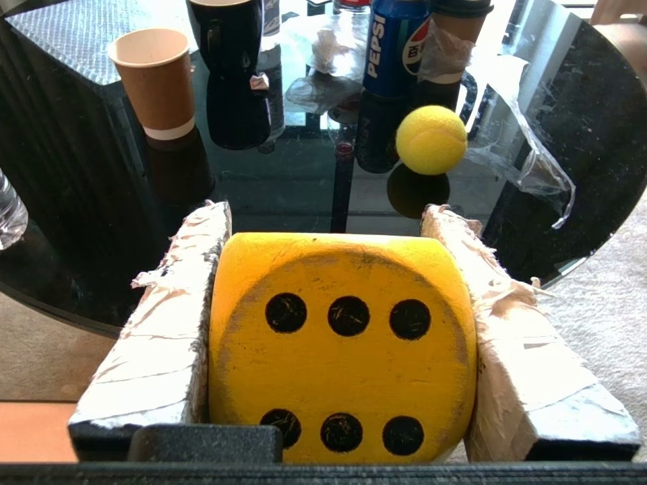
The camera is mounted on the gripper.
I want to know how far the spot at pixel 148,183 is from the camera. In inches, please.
16.6 inches.
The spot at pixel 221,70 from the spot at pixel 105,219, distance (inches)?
9.9 inches.
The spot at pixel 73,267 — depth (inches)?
13.8 inches.
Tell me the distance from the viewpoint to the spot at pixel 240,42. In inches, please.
20.0 inches.
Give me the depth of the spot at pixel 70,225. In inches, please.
15.0 inches.
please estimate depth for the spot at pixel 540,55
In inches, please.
24.9 inches.
